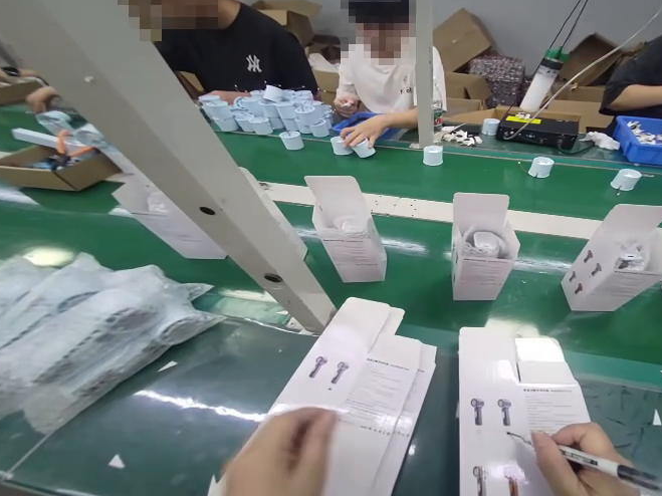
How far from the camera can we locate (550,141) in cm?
77.3

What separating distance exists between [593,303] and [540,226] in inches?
10.13

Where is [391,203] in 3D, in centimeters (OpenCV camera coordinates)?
(13.3, -13.4, 72.2)

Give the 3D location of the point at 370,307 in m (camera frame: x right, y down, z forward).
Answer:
(0.059, 0.116, 0.487)

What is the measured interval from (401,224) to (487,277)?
301 mm

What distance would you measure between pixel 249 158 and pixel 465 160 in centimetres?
93.8

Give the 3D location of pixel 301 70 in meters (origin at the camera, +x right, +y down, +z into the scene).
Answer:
(-0.116, -0.923, 1.309)

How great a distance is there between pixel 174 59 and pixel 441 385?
1.778m

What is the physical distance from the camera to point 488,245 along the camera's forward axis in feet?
1.258

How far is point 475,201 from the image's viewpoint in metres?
0.354

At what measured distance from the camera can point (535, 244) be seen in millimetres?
1542

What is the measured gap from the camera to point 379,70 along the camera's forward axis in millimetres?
1073

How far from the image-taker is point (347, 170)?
99.9cm

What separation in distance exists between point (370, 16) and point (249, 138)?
743 millimetres

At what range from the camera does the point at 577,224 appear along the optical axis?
0.551 metres

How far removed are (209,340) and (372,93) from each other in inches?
44.80

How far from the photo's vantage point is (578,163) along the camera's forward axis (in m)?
0.696

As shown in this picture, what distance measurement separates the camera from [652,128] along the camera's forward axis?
0.733 m
